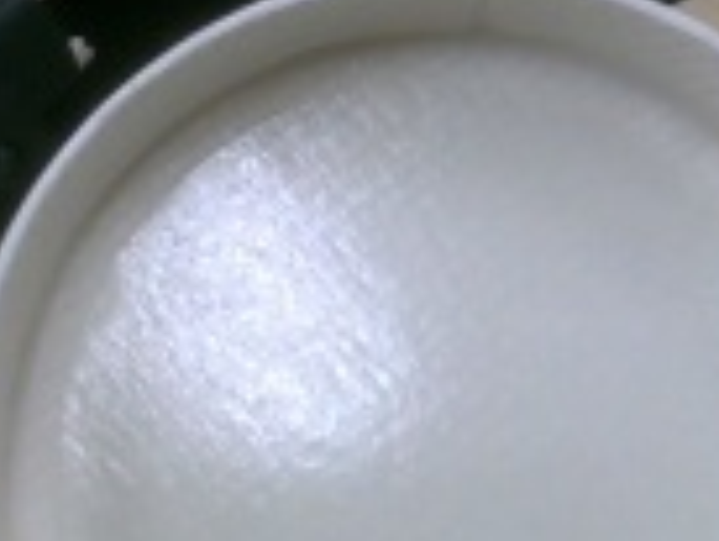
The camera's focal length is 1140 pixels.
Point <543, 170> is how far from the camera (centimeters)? That's 8 cm.
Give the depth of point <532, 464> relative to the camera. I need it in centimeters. Estimated at 8 cm.
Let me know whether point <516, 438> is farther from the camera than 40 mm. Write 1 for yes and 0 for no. 1
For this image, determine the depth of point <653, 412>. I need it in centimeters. Around 8 cm.
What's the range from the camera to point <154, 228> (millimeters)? Approximately 80 mm.
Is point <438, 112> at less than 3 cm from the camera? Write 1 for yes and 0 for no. 0
